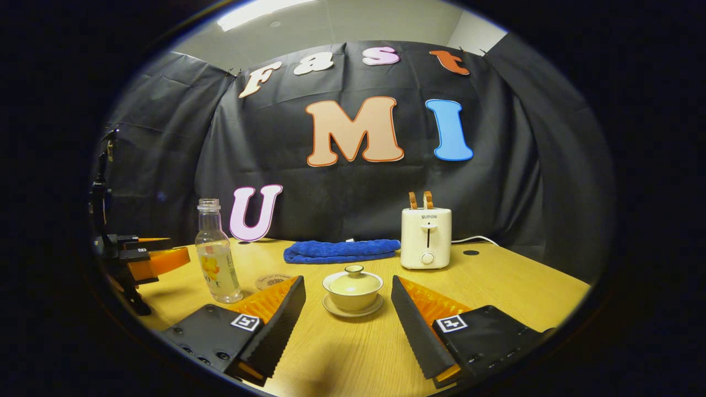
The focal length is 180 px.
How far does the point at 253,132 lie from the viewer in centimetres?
78.6

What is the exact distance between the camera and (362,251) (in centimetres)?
52.4

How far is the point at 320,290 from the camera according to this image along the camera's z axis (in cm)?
31.4

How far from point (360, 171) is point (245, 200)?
60.2 cm

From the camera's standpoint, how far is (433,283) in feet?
1.042

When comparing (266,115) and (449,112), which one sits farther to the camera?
(266,115)

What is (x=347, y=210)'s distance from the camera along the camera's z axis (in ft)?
2.386

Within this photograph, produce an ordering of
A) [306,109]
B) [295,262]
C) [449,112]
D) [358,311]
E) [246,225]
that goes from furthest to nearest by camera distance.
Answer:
[246,225]
[306,109]
[449,112]
[295,262]
[358,311]

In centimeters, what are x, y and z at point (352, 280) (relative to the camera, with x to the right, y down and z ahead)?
(-0.1, 13.4, 24.6)

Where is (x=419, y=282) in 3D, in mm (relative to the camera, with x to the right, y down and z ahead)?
(144, 198, 333)

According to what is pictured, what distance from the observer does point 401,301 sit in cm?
11.3

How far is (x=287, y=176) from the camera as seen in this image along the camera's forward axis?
75.4cm

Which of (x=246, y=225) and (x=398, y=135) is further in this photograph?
(x=246, y=225)

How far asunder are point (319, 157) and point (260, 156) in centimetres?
33.6

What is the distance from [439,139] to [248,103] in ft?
3.657

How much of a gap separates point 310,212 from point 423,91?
81.7cm

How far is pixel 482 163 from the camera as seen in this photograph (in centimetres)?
54.7

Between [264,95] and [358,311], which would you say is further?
[264,95]

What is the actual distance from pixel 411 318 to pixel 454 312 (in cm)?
2.9

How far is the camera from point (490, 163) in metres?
0.530

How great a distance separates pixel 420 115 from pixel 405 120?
0.244 ft

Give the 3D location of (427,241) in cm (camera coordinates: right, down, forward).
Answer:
(17.9, 10.6, 39.3)

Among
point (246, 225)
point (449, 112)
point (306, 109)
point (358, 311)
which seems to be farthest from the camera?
point (246, 225)
